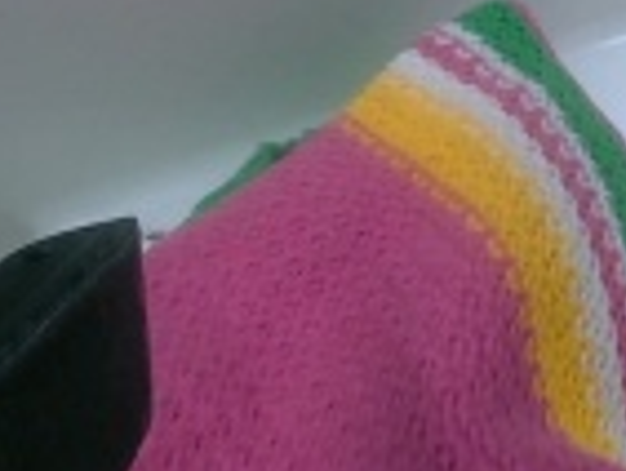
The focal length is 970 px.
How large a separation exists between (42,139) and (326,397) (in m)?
0.11

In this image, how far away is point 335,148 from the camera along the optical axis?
0.20 meters

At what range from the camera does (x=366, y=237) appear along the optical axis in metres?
0.18

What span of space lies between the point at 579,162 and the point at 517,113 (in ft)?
0.05

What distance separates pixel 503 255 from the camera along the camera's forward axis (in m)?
0.17

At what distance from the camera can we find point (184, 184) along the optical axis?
260mm

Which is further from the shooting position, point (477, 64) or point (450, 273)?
point (477, 64)

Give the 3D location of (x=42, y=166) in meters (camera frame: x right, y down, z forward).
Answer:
(-0.065, -0.017, 0.247)

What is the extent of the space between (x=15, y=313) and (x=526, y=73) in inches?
5.46

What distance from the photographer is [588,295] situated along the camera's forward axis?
0.566 ft

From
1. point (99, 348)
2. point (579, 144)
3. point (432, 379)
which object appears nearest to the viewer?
point (99, 348)

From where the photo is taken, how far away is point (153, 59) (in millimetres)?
233

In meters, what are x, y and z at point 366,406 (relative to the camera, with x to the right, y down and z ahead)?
(0.010, 0.030, 0.170)

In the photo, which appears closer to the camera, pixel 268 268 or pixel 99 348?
pixel 99 348

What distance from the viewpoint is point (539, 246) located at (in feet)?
0.56

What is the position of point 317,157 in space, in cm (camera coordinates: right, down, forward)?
(0.2, -1.6, 20.0)

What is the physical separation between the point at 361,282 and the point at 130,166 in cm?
9.6

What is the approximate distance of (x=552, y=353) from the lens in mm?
168

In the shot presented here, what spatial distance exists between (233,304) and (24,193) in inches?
3.33

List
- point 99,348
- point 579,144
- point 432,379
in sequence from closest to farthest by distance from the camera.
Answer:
1. point 99,348
2. point 432,379
3. point 579,144

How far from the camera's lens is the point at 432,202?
0.596ft

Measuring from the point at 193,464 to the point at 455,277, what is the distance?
0.06 meters
